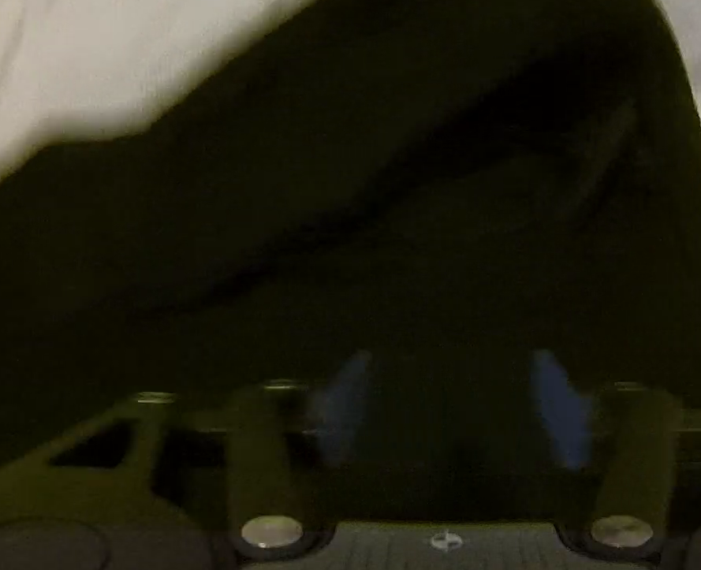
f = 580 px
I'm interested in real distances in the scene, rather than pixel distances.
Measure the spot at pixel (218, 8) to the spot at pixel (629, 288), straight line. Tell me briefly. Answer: ~32.4 cm
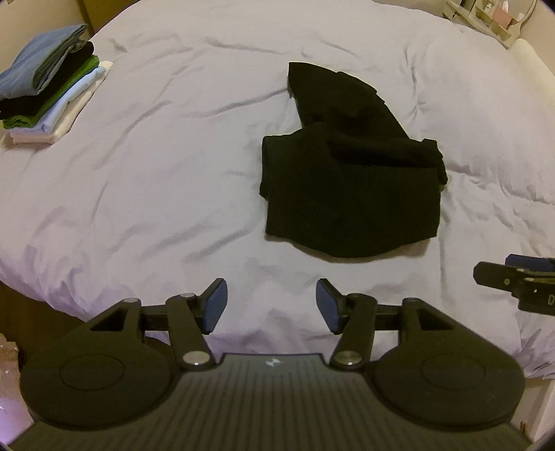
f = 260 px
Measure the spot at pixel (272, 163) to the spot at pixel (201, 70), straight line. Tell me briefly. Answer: ~35.6 cm
